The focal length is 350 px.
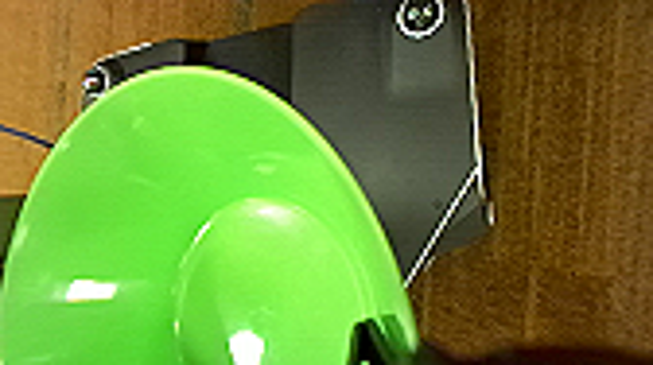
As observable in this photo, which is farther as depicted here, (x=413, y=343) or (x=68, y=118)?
(x=68, y=118)

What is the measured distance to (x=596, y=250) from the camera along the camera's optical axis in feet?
1.95

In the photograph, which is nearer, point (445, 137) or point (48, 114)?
point (445, 137)

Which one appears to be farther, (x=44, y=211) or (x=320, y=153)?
(x=44, y=211)

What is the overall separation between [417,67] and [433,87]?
0.03m

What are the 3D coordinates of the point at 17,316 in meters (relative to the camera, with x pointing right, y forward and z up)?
(-0.143, 0.163, -0.063)

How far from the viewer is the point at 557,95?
0.61 m

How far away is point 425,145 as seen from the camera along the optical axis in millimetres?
410

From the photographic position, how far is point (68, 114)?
3.376 feet

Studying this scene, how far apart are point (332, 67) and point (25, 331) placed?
400 mm

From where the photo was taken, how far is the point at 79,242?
0.17 m

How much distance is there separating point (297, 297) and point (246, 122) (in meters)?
0.08

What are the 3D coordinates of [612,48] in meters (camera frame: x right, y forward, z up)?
(0.481, 0.588, 0.226)

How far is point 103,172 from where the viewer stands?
172 mm

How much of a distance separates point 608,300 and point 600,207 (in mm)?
157

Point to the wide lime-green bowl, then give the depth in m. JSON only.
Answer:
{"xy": [184, 223], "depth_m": 0.185}

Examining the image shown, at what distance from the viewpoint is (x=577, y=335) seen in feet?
1.97

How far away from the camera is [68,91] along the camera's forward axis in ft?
3.38
